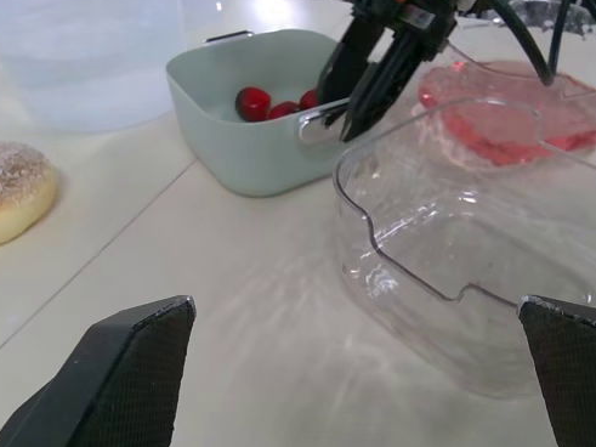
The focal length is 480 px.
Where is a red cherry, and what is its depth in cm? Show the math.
Position in the image: (253, 102)
Opposite edges: (236, 105), (270, 105)
Apparent span = 270 - 236 = 34 px
Actual span ≈ 3.0 cm
Distance = focal length * actual span / apparent span = 480 * 3.0 / 34 = 42.4 cm
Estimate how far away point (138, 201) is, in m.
0.355
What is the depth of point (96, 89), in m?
0.399
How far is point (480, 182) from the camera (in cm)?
36.3
